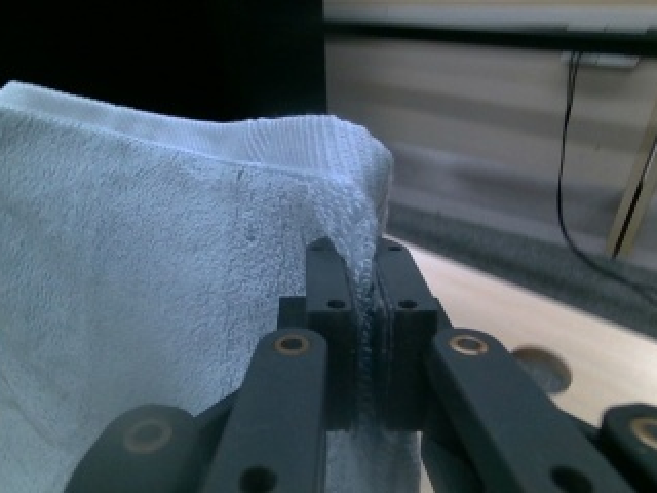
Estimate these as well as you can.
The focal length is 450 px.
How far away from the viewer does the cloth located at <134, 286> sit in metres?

0.20

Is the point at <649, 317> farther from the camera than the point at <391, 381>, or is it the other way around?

point at <649, 317>

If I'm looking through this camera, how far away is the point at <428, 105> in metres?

1.50

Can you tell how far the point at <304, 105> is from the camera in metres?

1.30

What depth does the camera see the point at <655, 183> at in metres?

1.23

